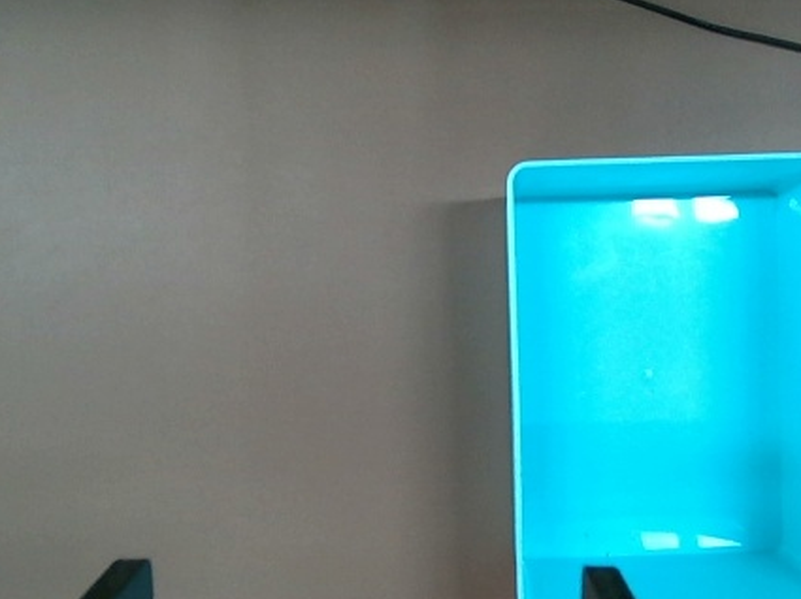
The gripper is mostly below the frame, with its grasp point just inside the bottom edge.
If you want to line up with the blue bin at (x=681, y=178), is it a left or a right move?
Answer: right
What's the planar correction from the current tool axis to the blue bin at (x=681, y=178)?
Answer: 20.5 cm to the right; 11.7 cm up
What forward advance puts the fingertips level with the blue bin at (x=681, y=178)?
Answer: 38.3 cm
